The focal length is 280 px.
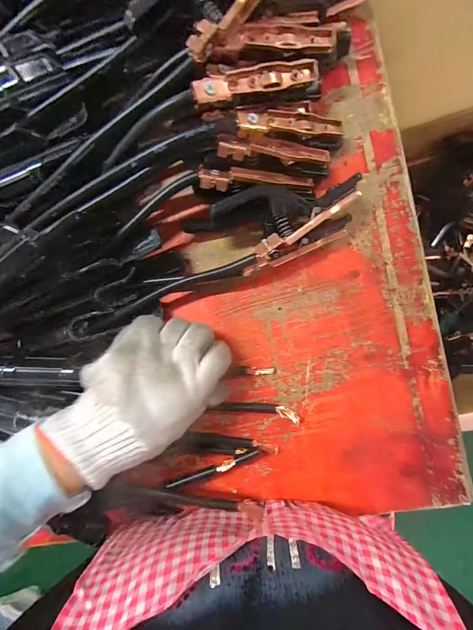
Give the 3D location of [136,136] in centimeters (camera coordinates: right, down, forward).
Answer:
(-7.6, -13.7, 21.8)

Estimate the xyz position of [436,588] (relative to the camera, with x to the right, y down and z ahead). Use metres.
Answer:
(0.126, 0.173, 0.180)

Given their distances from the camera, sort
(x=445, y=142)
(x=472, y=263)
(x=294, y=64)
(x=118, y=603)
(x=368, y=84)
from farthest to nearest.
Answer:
(x=472, y=263) → (x=445, y=142) → (x=368, y=84) → (x=294, y=64) → (x=118, y=603)

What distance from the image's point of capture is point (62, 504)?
0.190 m

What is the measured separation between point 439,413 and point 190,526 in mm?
236

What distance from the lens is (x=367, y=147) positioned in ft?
0.838

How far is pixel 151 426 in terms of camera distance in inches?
8.09

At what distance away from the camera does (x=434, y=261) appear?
49.9 cm

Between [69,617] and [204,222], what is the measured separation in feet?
1.002

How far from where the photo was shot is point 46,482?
0.599 ft

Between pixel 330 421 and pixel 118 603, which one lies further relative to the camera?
pixel 330 421

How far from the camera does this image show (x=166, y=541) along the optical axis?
20.8 cm

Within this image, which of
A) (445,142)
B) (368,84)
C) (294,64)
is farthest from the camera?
(445,142)

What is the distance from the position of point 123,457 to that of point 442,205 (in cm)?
56.1

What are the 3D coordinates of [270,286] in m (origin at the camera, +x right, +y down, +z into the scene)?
(0.032, -0.027, 0.272)

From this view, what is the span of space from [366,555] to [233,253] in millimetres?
253

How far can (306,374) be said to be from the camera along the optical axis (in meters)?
0.271

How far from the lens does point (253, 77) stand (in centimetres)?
20.6

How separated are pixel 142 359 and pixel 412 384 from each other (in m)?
0.237

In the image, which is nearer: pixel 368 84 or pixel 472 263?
pixel 368 84

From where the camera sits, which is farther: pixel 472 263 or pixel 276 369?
pixel 472 263

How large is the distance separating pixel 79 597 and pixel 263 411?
182 millimetres

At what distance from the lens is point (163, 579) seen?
0.179m
